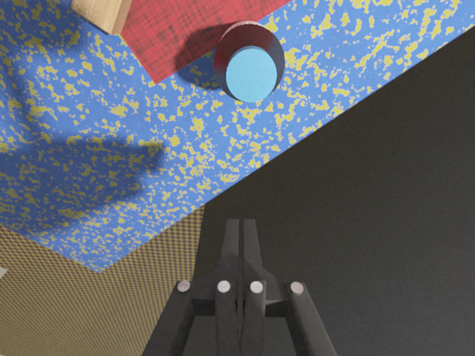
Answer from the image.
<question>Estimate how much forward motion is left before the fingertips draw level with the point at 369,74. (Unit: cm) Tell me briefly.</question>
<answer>I'd say 16.7 cm.</answer>
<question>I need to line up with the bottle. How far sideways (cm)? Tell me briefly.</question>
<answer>Close to 0.4 cm right.</answer>
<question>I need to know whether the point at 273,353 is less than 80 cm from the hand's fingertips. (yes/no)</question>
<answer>yes</answer>
